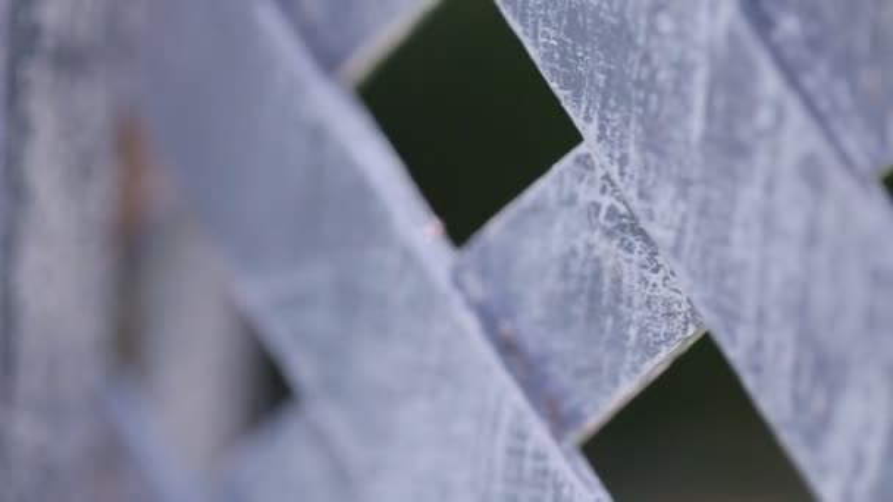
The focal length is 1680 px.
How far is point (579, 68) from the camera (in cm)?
25.5
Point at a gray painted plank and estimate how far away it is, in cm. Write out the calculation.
Position in the image: (576, 297)
Endpoints: (541, 179), (608, 417)
Size in the image = sqrt((608 - 541)**2 + (417 - 179)**2) = 247 px
Real size ~ 4.0 cm
Depth = focal length * real size / size in the image = 1680 * 4.0 / 247 = 27.2 cm
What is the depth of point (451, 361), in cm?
28.8
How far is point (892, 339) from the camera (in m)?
0.234
